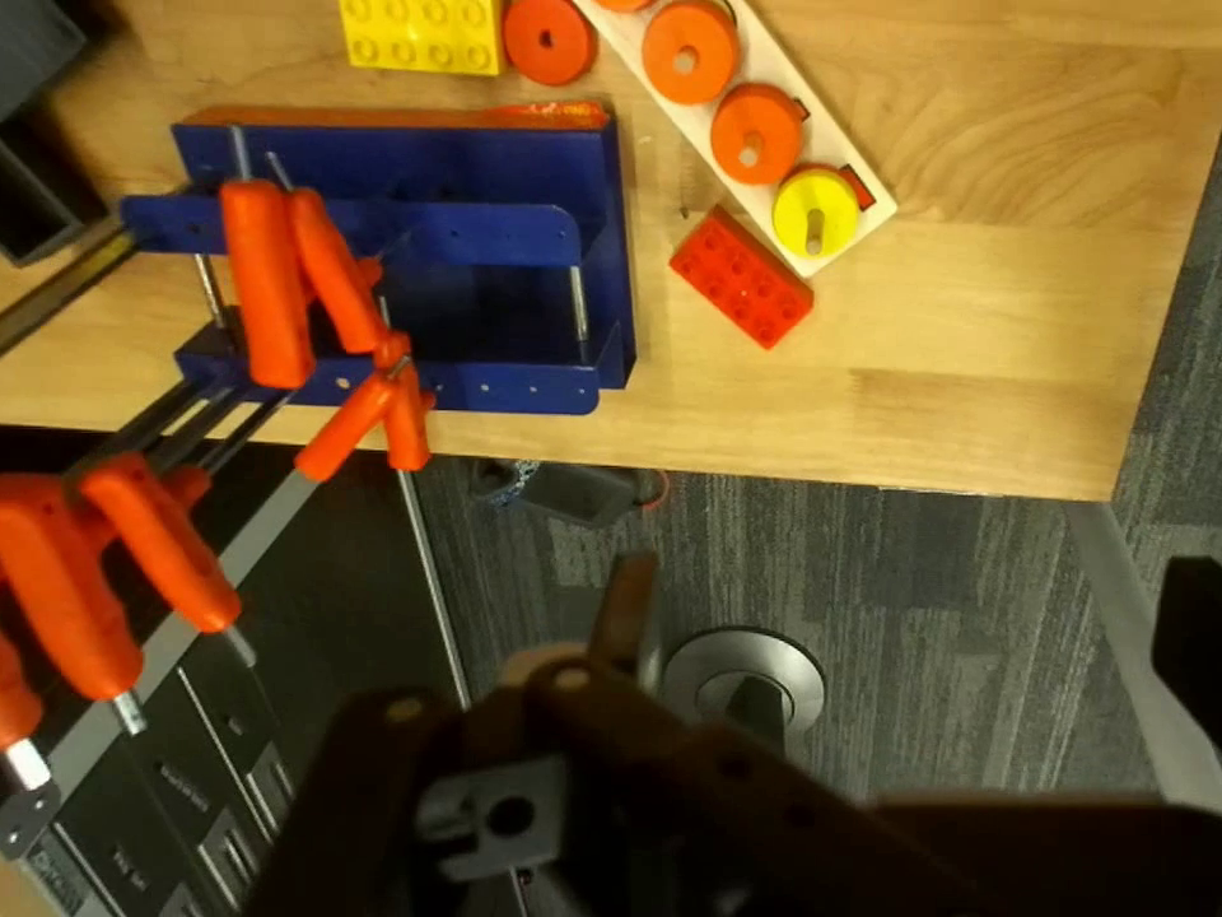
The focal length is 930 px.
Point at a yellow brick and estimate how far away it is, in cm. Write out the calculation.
Position in the image: (435, 36)
Edge pixels: (345, 37), (499, 37)
Span in pixels = 499 − 345 = 154 px
Actual span ≈ 6.5 cm
Depth = focal length × actual span / span in pixels = 930 × 6.5 / 154 = 39.3 cm
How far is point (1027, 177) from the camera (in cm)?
41.3
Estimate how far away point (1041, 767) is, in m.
2.00
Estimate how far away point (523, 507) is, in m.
1.68
